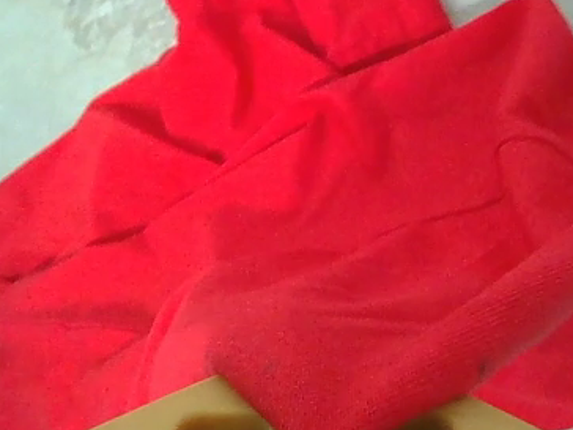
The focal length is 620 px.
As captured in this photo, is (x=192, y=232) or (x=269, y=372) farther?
(x=192, y=232)

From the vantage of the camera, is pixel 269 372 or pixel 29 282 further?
pixel 29 282

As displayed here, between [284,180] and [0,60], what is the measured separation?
0.38 metres

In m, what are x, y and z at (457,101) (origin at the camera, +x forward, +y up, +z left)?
(0.312, 0.058, -0.088)

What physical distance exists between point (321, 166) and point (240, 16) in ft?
0.39

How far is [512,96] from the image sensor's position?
28.5 cm

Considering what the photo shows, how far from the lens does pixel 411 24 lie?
331 millimetres

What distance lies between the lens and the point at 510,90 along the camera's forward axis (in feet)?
0.94

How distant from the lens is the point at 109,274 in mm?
438

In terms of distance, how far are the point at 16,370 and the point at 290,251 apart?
0.842ft

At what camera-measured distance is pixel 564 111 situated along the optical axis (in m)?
0.28

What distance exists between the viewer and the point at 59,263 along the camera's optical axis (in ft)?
1.52

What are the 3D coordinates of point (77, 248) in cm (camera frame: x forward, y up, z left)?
(46.0, -2.3, 15.1)

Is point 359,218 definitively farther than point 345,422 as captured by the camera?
Yes

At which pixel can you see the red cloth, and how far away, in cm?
(332, 172), 34.9 cm

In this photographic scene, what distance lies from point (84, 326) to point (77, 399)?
0.05m

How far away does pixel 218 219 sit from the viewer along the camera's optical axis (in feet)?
1.26

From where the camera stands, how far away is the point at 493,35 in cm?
29.7
